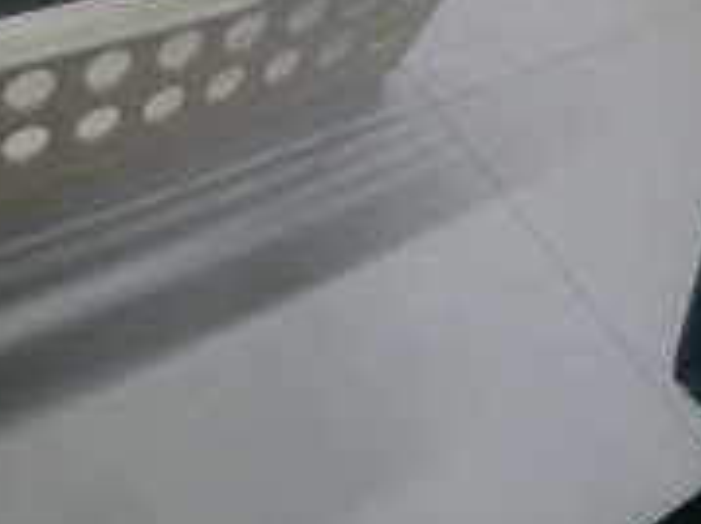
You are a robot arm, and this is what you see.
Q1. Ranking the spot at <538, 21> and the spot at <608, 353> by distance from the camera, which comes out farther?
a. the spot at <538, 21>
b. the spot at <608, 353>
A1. a

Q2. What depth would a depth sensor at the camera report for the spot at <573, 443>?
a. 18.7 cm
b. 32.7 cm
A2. a

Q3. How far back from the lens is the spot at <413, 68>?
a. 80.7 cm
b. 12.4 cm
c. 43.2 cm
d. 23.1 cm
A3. d

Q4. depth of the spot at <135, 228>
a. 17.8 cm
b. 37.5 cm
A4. a

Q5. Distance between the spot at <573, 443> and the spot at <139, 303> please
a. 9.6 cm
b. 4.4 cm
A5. a

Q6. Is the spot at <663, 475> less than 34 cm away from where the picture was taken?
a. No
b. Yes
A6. b

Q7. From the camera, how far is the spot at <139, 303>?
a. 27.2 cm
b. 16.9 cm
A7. b

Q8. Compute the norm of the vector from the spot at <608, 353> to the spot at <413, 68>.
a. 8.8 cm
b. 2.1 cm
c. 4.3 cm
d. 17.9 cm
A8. a

